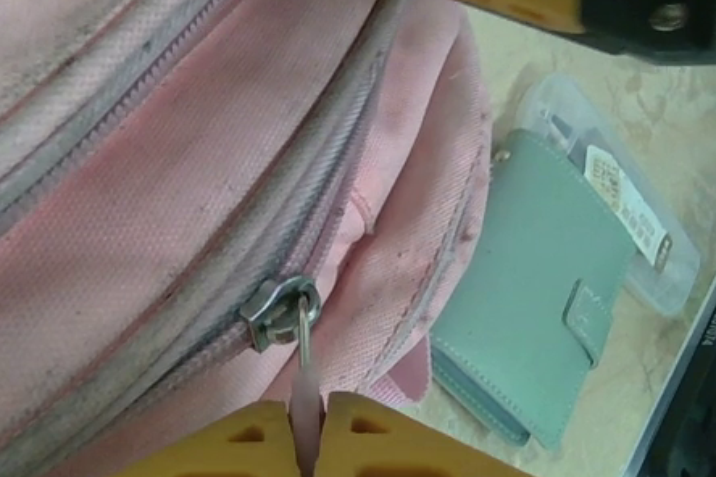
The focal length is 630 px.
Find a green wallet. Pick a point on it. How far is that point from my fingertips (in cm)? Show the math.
Where the fingertips would meet: at (305, 426), depth ≈ 9.4 cm
Green wallet: at (520, 334), depth ≈ 22.9 cm
Forward = object depth - fingertip depth = 22.9 - 9.4 = 13.5 cm
Right of the fingertips ≈ 8.0 cm
Down from the fingertips ≈ 1.6 cm
Distance = √(forward² + right² + down²) = √(13.5² + 8.0² + 1.6²) = 15.8 cm
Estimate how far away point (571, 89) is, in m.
0.295
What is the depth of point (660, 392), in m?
0.307
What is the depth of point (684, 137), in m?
0.356
